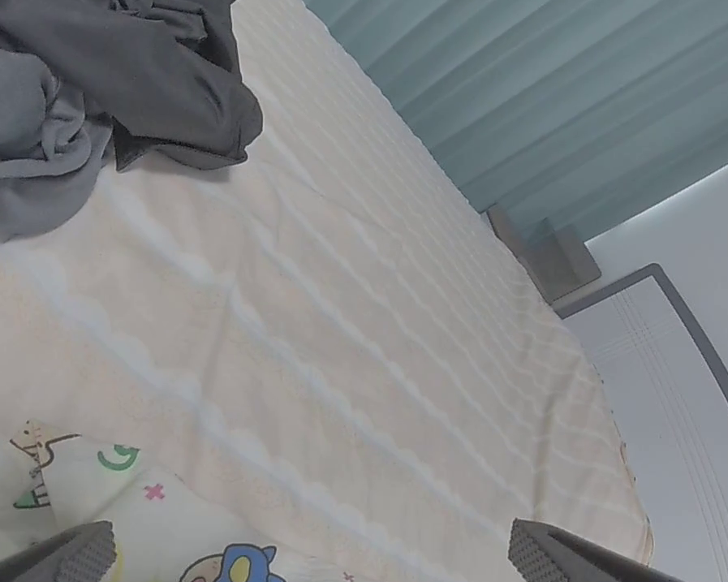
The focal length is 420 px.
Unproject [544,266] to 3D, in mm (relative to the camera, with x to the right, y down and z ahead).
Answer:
(722, -102, 1646)

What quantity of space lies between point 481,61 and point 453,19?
0.17m

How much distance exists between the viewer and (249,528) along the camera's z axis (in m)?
0.17

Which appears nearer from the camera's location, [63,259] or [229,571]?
[229,571]

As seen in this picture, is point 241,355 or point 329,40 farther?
point 329,40

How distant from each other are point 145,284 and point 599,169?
177.9 centimetres

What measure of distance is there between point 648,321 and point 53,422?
159.9 centimetres

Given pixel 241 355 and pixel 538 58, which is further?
pixel 538 58

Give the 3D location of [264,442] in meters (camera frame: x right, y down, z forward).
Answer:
(-0.055, 0.085, 0.223)

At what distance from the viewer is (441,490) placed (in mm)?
353

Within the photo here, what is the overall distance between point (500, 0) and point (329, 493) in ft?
4.88

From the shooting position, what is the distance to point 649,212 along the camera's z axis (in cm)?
160.5

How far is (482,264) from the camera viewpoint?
0.98 metres

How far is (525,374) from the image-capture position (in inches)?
31.12

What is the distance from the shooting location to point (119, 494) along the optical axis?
0.14 metres

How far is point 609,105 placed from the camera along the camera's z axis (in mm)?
1381

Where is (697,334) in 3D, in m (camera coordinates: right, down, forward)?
(1.049, 0.116, 1.143)

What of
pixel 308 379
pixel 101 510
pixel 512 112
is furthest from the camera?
pixel 512 112

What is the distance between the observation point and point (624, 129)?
1.43 meters

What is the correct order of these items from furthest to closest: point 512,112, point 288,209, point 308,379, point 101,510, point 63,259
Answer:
point 512,112, point 288,209, point 308,379, point 63,259, point 101,510

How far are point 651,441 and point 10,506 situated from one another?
1351 mm

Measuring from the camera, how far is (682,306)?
4.062ft

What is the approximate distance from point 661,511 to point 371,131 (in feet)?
3.70
